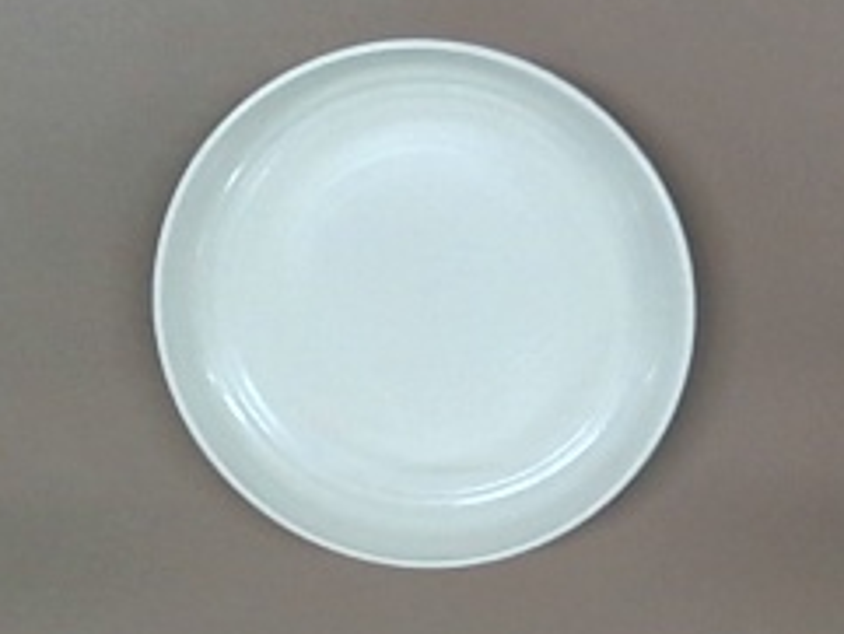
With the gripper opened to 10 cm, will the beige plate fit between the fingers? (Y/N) N
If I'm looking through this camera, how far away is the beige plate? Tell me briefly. Roughly 51.7 cm.
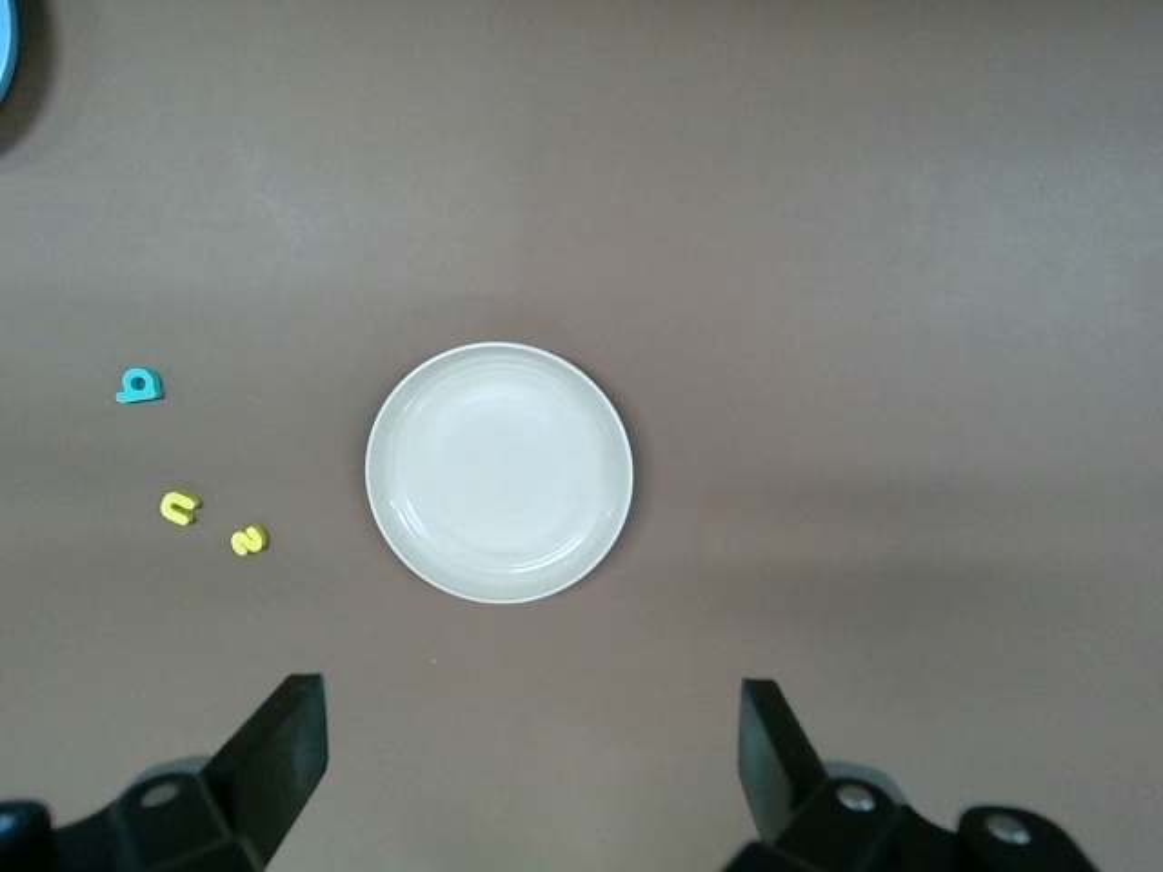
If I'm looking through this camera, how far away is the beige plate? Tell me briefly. Roughly 54.1 cm.
